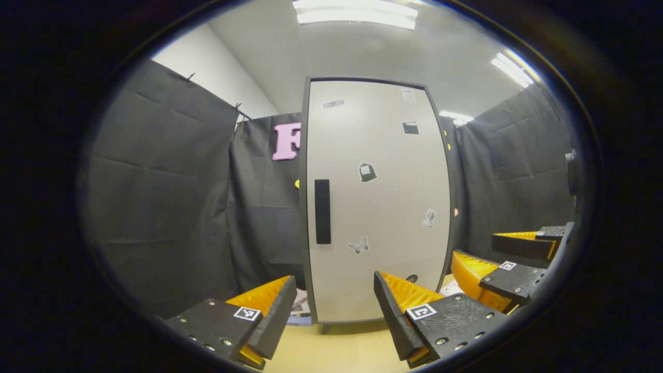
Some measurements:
dist the point at column 280, row 195 to the point at column 222, row 219 (mm)	464
true distance the point at column 236, row 216 to the point at column 347, row 112 (mm)	1027
straight-line distance the point at column 392, row 129 to the point at column 350, row 186 (mm)	212
the point at column 222, row 219 distance from lens (mm)	935
farther one between the point at column 392, row 129 and the point at column 236, row 216	point at column 236, row 216
